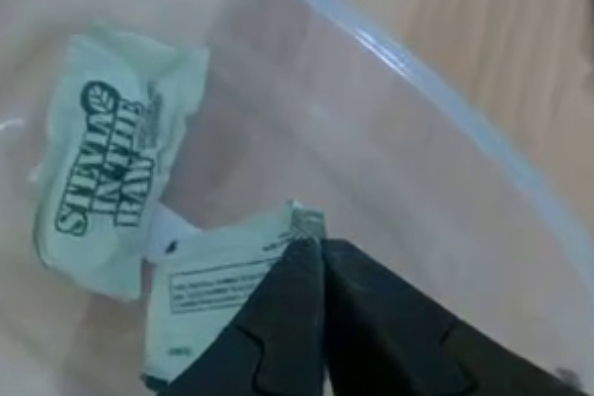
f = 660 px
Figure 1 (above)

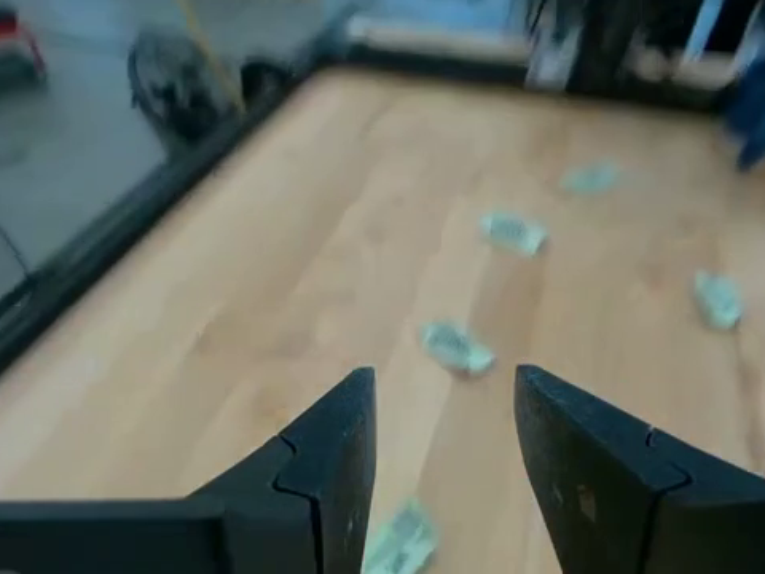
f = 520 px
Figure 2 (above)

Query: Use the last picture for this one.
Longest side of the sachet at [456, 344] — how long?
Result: 5.6 cm
